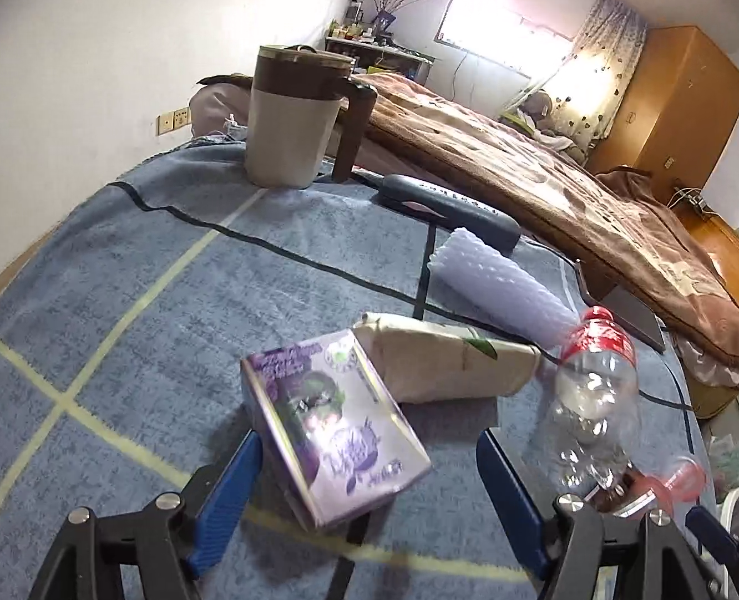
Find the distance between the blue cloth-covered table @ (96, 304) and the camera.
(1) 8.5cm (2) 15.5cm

2

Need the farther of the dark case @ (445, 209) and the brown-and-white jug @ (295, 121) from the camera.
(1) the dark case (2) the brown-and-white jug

1

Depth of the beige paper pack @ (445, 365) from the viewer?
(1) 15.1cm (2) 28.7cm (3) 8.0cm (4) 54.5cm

1

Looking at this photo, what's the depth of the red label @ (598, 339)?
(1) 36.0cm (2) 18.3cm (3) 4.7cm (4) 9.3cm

2

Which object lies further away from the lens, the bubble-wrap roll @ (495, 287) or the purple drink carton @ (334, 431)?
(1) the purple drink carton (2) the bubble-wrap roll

2

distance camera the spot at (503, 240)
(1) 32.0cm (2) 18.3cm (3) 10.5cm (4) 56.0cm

1

